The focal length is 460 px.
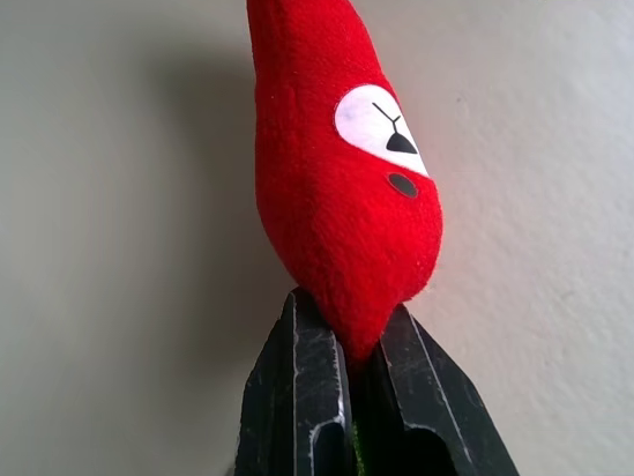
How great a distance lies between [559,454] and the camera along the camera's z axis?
0.359 feet

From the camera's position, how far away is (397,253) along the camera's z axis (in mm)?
79

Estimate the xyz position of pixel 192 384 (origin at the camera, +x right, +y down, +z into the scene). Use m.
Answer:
(-0.035, 0.041, 0.124)

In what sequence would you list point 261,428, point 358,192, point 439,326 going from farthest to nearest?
point 439,326, point 358,192, point 261,428

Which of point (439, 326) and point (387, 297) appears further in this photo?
point (439, 326)

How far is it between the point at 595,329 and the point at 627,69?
73 millimetres

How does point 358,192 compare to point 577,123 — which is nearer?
point 358,192

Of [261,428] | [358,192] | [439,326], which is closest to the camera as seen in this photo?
[261,428]

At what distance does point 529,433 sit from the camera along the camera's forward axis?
0.111 meters

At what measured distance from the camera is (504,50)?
0.132 meters

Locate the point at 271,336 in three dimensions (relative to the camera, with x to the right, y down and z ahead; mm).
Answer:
(-7, 16, 75)

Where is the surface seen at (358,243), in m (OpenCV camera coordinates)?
(0.007, 0.001, 0.077)

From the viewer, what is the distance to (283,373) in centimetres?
6.6

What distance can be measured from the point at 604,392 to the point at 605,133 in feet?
0.224

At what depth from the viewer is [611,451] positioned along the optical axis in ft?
0.358

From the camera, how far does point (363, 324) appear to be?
0.072 meters

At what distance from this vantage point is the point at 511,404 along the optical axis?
4.42 inches

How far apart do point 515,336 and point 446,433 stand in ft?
0.215

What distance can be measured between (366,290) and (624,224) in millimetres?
87

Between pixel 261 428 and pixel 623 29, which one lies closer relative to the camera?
pixel 261 428

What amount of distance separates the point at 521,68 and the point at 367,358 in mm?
102

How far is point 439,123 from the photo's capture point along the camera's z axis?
0.424ft
